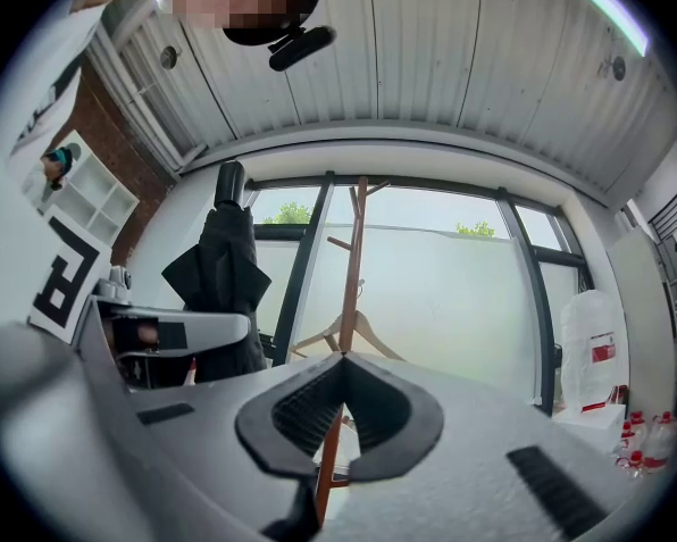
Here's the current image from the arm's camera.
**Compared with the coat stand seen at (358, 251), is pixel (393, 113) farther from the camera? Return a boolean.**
true

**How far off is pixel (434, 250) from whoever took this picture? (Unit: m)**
I'd say 1.085 meters.

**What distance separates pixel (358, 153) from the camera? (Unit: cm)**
The depth is 129.2 centimeters.

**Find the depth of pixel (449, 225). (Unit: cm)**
That's 119.4 centimeters.

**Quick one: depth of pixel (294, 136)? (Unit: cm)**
The camera is 130.9 centimeters from pixel (294, 136).

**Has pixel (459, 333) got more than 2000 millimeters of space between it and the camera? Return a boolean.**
false

